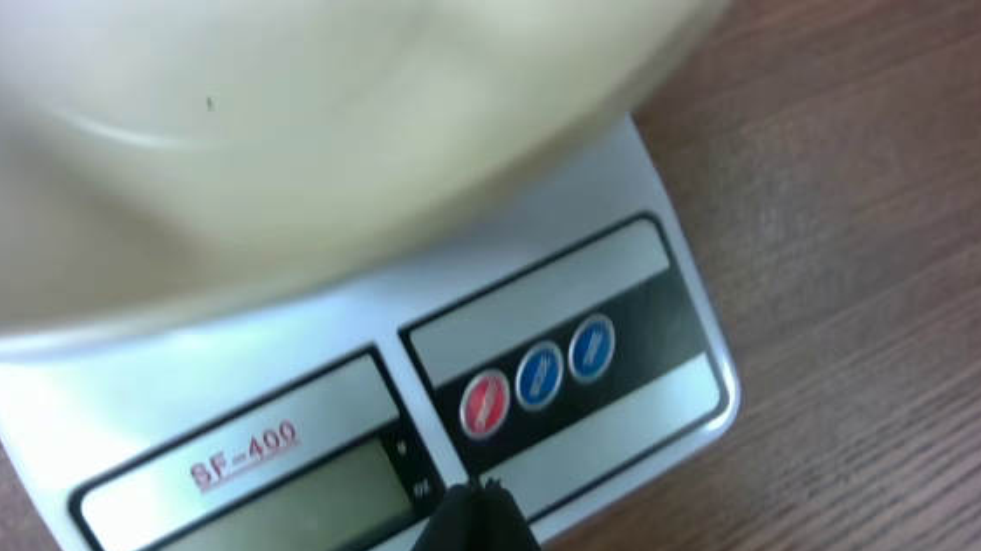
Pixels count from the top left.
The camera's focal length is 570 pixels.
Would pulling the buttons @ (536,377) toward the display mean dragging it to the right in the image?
no
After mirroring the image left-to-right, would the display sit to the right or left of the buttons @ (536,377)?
right
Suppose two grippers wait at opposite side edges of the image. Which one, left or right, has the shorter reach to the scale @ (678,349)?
right
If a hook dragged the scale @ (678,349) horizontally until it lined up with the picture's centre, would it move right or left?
left
